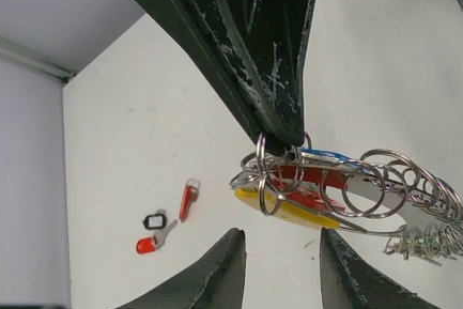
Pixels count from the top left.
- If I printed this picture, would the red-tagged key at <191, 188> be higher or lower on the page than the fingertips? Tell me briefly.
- In the picture, the red-tagged key at <191, 188> appears higher than the fingertips.
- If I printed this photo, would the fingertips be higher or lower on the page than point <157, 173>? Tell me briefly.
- In the photo, the fingertips appear lower than point <157, 173>.
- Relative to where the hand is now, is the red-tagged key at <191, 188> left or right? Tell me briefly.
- Left, I think.
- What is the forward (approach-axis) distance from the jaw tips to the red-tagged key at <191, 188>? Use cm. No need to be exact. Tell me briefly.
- Looks like 28 centimeters.
